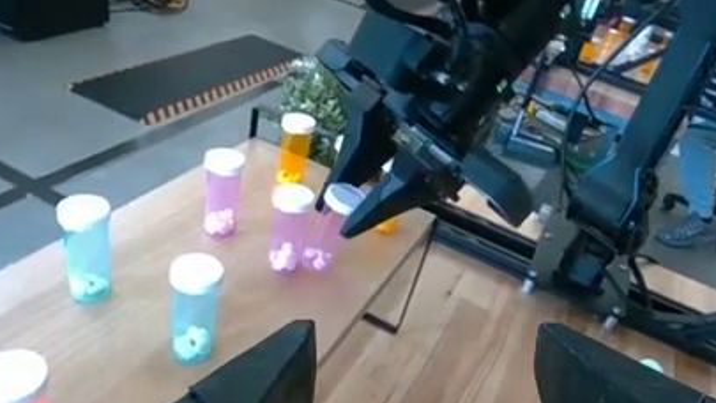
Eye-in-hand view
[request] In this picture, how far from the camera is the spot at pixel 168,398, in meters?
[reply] 0.300 m.
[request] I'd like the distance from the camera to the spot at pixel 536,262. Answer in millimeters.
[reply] 715 mm.
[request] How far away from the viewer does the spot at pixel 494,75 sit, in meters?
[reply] 0.348 m.
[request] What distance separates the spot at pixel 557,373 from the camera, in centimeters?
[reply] 9.3 cm.
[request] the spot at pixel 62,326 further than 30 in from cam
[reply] Nope.
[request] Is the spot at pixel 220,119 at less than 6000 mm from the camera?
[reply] Yep.
